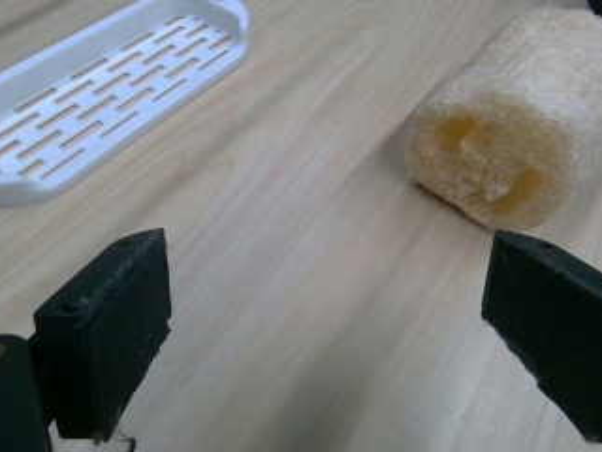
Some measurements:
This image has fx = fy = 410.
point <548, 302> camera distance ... 0.08 metres
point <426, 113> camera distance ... 0.15 metres
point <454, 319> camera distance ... 0.15 metres
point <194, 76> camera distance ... 0.21 metres
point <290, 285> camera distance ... 0.16 metres
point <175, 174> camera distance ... 0.18 metres
